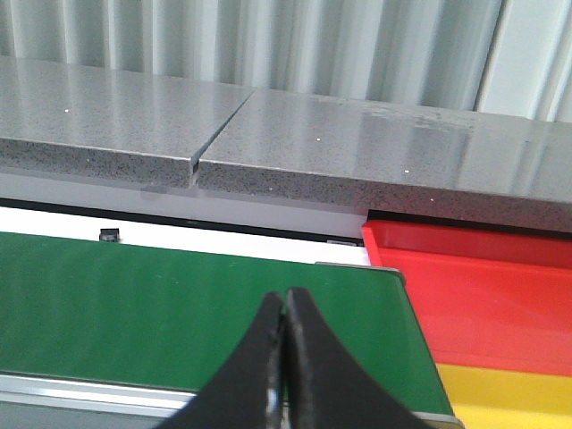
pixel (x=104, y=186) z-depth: 56cm
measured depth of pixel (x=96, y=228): 54cm
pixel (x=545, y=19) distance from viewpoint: 93cm
